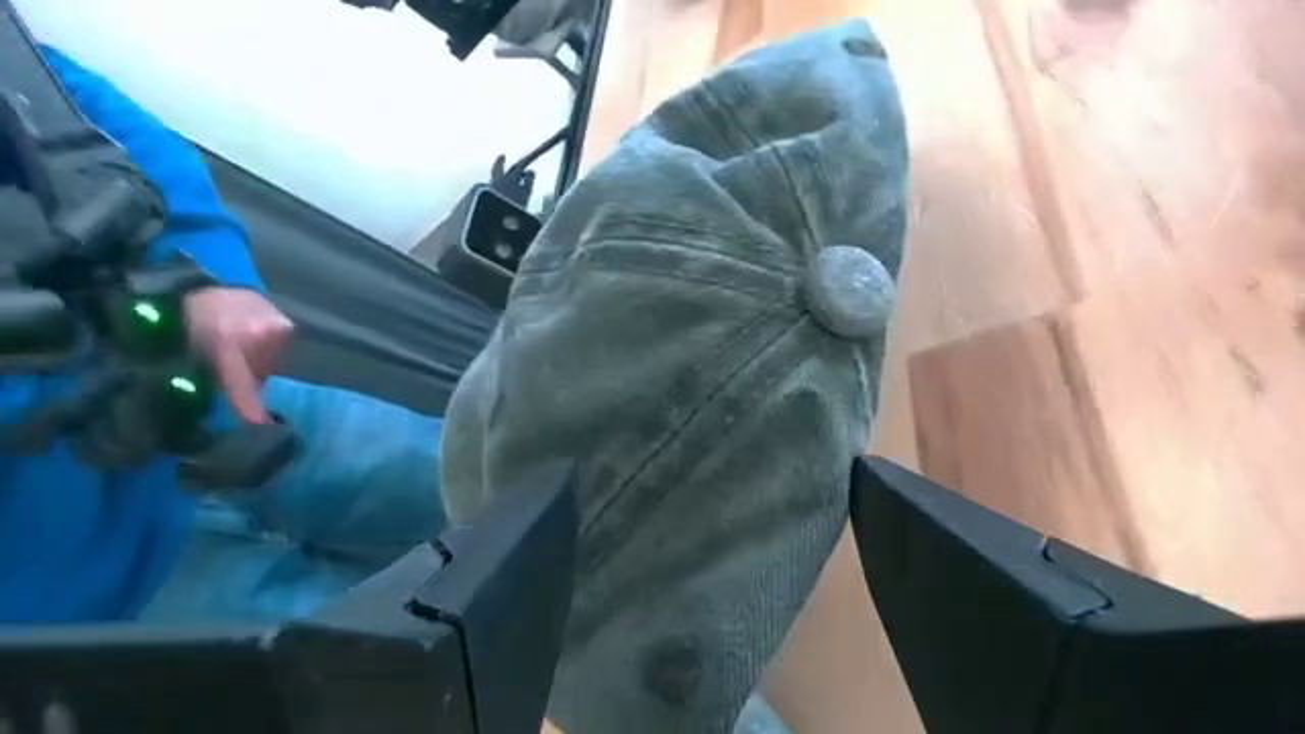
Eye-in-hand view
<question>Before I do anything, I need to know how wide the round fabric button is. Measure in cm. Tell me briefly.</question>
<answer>About 1.6 cm, judging by the image.</answer>
